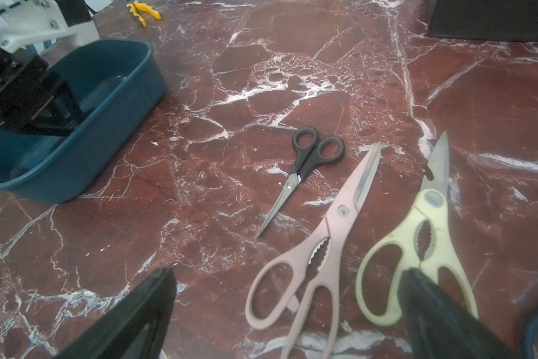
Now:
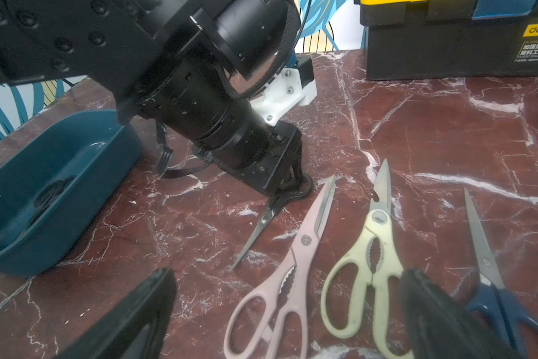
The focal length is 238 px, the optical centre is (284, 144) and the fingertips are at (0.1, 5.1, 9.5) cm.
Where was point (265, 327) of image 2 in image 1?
[291, 297]
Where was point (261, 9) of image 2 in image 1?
out of view
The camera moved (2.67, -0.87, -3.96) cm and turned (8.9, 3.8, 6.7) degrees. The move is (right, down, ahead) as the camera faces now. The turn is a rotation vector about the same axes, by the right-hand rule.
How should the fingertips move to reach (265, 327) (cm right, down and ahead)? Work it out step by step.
In image 1: (291, 297)
Lens distortion: small
Without the rotation = (291, 297) rotated by (-8.9, -3.8, -6.7) degrees = (297, 354)
Disparity in x = 297 - 265 = 32 px
Pixels from centre = 297 - 284 = 13 px
Depth = (focal length × move right - pixels from centre × move ahead) / disparity = (238 × 2.67 - 13 × (-3.96)) / 32 = (635.46 - (-51.48)) / 32 = 686.94 / 32 = 21.5 cm
Right of the camera ≈ -1.8 cm
Down from the camera ≈ 15.5 cm
Offset = (right, down, depth) - fingertips = (-1.8, 15.5, 21.5) - (0.1, 5.1, 9.5) = (-1.9, 10.4, 12.0) cm
Would closing now pinch that exact spot? no
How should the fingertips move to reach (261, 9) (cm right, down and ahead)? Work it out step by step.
In image 1: out of view, so can't triangulate
Estimated depth ≈ 15.7 cm
Right of the camera ≈ -1.6 cm
Down from the camera ≈ -8.3 cm
Offset = (right, down, depth) - fingertips = (-1.6, -8.3, 15.7) - (0.1, 5.1, 9.5) = (-1.7, -13.4, 6.2) cm
Would closing now pinch that exact spot? no
